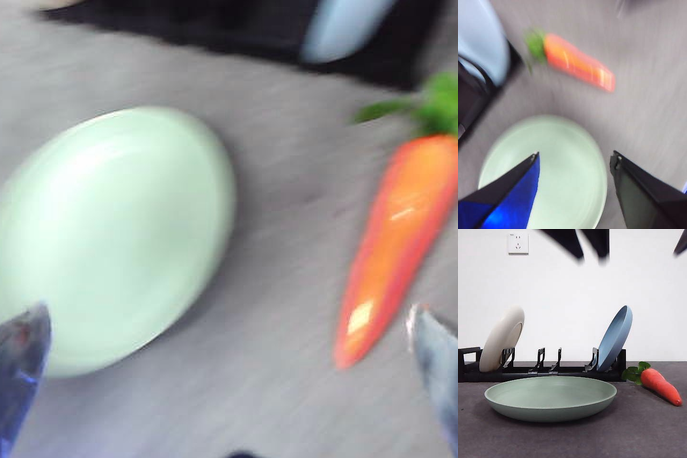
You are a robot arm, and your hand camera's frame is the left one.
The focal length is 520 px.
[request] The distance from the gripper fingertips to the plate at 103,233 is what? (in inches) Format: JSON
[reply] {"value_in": 11.4}
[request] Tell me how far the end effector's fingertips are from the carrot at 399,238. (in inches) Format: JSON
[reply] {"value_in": 7.5}
